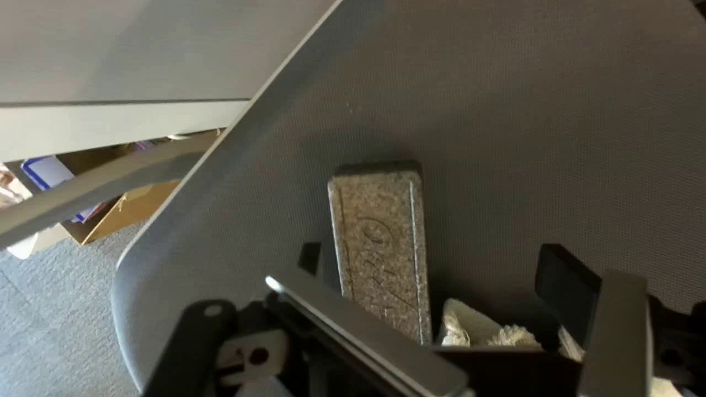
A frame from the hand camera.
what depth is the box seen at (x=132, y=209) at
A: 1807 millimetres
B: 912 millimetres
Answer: B
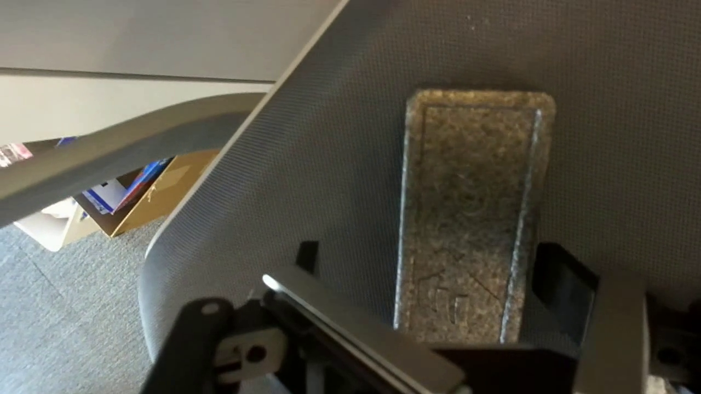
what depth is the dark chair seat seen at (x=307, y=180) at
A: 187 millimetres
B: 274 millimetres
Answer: A
